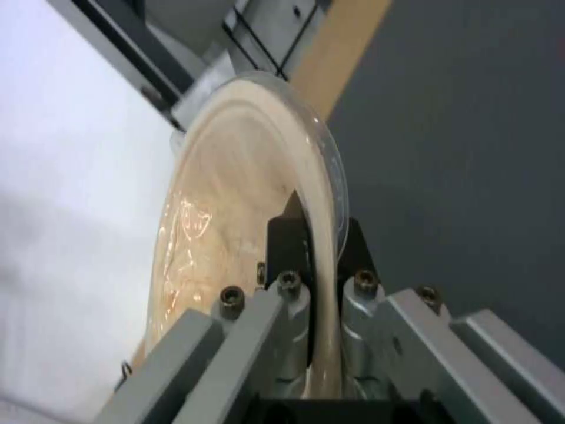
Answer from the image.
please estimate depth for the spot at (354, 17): The spot at (354, 17) appears at a camera distance of 55.1 centimeters.
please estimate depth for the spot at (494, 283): The spot at (494, 283) has a depth from the camera of 18.2 centimeters.
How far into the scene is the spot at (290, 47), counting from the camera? The spot at (290, 47) has a depth from the camera of 280.5 centimeters.
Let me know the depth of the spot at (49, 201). Relative to the camera, the spot at (49, 201) sits at a depth of 55.0 centimeters.
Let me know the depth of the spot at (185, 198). Relative to the camera, the spot at (185, 198) sits at a depth of 20.4 centimeters.
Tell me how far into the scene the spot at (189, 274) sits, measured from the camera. The camera's distance to the spot at (189, 274) comes out to 20.0 centimeters.
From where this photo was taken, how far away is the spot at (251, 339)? The spot at (251, 339) has a depth from the camera of 7.6 centimeters.
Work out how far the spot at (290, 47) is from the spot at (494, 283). As the crow flies, the spot at (290, 47) to the spot at (494, 283) is 290.2 centimeters.
